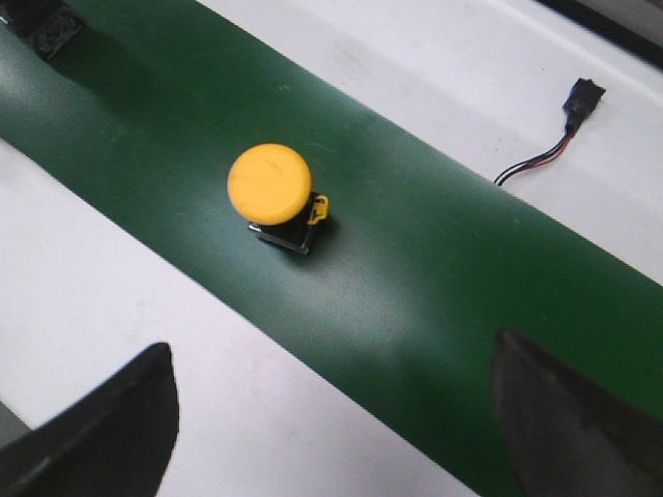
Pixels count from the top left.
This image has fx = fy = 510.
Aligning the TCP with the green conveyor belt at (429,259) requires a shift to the right.
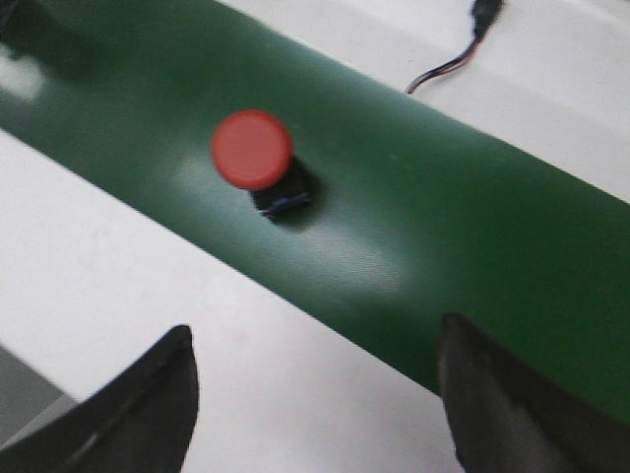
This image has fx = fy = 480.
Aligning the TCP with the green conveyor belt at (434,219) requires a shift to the right.
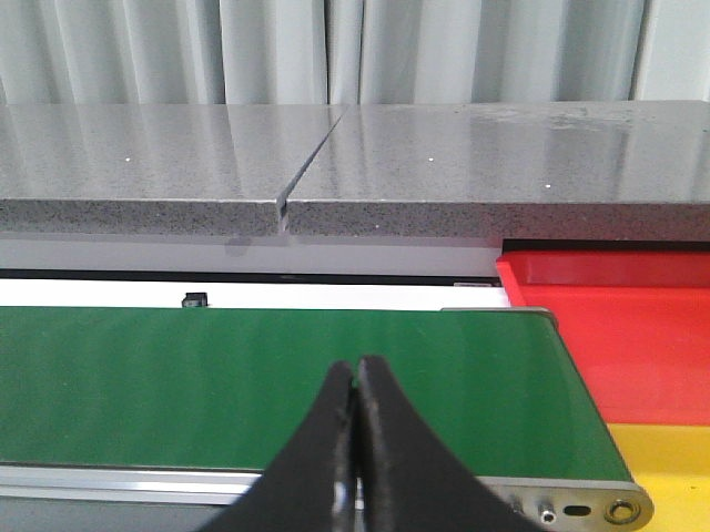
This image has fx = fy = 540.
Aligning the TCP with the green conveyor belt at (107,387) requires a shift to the left.
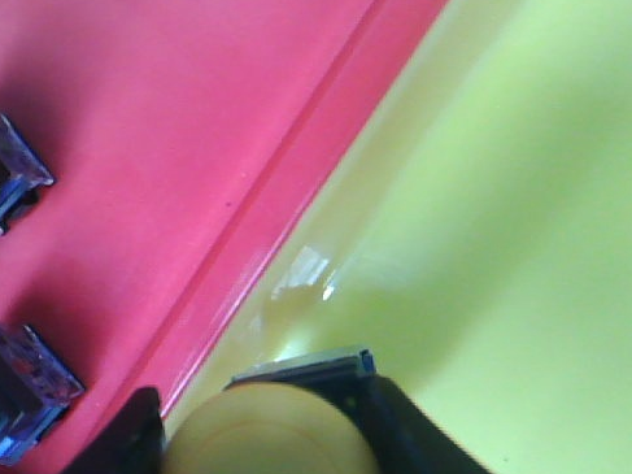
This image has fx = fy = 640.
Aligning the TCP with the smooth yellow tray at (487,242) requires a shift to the right.
